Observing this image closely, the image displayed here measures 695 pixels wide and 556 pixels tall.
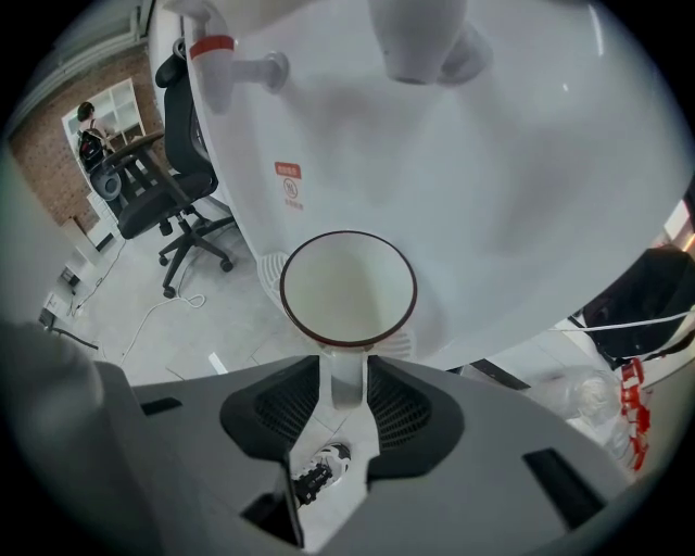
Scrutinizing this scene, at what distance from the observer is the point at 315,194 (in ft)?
0.370

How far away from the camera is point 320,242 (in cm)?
11.0

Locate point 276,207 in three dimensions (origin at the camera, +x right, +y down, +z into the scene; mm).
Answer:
(-72, -70, 154)

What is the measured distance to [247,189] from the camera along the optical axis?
0.476 feet

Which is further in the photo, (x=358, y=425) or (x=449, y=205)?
(x=358, y=425)

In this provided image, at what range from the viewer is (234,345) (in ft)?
1.820

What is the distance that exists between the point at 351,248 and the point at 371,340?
0.061 m

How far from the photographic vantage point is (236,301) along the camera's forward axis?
2.209ft

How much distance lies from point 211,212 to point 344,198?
1526 mm

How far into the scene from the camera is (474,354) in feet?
0.311

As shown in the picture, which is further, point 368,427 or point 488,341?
point 368,427

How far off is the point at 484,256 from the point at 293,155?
137 mm

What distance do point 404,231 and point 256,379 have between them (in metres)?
0.110

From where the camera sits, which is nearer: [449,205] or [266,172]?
[449,205]

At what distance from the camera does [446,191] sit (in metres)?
0.064

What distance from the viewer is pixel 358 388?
0.087m

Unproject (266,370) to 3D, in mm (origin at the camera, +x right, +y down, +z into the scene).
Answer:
(-42, 50, 73)
